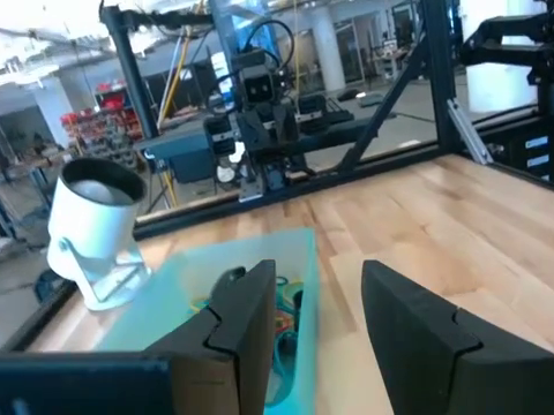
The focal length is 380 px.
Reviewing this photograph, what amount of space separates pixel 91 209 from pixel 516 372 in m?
0.467

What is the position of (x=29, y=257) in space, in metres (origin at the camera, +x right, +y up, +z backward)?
(-1.734, -0.352, -2.636)

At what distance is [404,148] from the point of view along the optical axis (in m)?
0.573

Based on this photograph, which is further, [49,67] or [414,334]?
[49,67]

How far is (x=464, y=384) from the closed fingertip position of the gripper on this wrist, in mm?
56

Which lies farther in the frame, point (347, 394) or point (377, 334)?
point (347, 394)

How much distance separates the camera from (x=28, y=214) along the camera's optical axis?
126.64 inches

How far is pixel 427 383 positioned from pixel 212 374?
0.042 meters

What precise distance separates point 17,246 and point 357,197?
10.557ft

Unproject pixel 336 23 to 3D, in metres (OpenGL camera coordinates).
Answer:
(0.422, 1.304, -2.638)

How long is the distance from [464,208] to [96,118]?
10.560ft

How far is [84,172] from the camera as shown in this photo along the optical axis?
0.488 metres

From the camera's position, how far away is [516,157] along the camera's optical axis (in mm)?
653

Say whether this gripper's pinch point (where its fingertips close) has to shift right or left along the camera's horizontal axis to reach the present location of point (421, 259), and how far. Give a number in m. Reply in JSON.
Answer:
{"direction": "right", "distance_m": 0.121}

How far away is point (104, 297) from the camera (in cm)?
44.6

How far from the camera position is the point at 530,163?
65.8 centimetres

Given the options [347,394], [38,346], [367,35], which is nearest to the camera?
[347,394]

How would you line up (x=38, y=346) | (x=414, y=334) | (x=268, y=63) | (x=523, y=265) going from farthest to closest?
(x=268, y=63) > (x=38, y=346) > (x=523, y=265) > (x=414, y=334)

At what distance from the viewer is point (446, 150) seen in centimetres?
54.5

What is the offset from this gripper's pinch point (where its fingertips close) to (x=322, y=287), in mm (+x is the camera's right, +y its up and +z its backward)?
(29, -54, -233)

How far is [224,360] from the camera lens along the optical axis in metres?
0.054

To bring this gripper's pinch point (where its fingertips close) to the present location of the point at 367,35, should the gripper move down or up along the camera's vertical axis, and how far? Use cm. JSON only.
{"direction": "up", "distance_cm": 125.5}

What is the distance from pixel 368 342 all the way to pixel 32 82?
3.755 m

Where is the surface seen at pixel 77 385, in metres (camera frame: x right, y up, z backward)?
(-0.019, -0.017, -0.035)

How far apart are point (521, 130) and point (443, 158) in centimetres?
21.4

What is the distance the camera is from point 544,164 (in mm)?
657

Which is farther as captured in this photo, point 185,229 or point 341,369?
point 185,229
